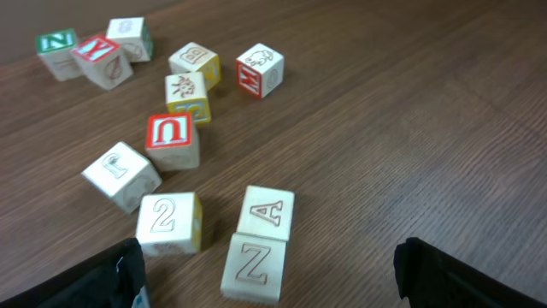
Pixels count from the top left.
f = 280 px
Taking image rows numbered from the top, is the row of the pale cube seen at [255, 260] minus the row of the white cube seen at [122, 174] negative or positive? positive
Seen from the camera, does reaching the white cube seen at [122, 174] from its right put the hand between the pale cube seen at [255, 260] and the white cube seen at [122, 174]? yes
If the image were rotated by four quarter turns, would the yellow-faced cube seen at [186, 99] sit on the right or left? left
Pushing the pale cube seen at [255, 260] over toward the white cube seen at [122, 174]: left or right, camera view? left
